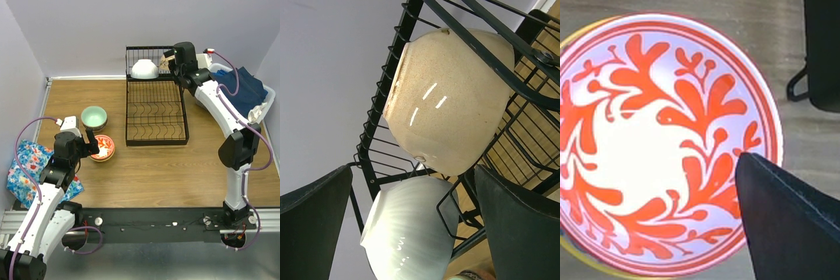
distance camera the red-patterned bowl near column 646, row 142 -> roughly 10.6in
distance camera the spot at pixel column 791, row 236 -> roughly 4.4in
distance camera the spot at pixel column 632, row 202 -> roughly 10.2in
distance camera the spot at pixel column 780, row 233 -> roughly 4.7in
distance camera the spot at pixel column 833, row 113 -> roughly 14.0in
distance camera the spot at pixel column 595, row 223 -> roughly 9.2in
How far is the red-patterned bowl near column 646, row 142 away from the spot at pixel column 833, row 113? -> roughly 5.6in
